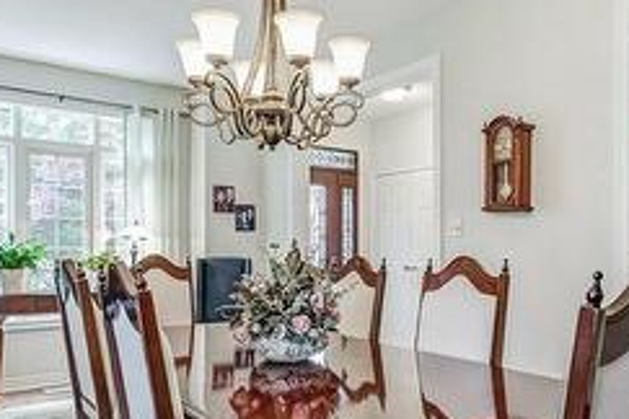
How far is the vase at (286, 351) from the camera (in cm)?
195.4
